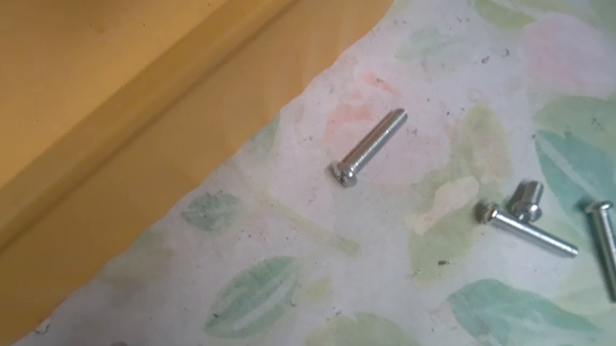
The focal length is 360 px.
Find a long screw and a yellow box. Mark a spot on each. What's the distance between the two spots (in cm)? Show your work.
Long screw: pixel (344, 168), depth ≈ 12.4 cm
Yellow box: pixel (34, 90), depth ≈ 13.4 cm
Offset in the image plane ≈ 11.7 cm
Depth offset = 13.4 − 12.4 = 1.0 cm
Distance = √(offset in the image plane² + depth offset²) = √(11.7² + 1.0²) = 11.7 cm
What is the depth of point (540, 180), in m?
0.128
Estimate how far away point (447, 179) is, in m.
0.129
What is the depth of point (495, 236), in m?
0.125
